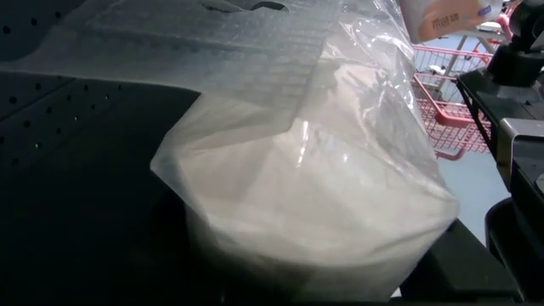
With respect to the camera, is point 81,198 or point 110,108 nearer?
point 81,198

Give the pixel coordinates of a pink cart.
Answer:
[450,93]

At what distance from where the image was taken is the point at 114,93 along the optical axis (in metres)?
0.358

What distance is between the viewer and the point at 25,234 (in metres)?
0.229

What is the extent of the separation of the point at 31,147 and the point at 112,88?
0.118 meters

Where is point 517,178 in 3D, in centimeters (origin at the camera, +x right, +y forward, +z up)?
(32.3, 36.7, -2.4)

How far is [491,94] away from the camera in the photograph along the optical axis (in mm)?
476

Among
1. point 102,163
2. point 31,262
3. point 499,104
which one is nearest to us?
point 31,262

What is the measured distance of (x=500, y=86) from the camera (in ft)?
1.585

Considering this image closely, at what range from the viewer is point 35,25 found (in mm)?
268

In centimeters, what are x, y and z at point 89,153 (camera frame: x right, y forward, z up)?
(-19.3, 29.9, 0.7)

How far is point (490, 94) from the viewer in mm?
476

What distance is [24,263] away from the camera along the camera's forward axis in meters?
0.213

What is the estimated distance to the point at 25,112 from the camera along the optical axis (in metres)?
0.262

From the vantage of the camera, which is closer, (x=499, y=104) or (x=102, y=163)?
(x=102, y=163)

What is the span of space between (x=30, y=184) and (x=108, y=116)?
115 mm

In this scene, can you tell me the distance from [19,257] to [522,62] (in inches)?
27.05

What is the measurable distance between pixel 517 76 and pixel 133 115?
59.8 cm
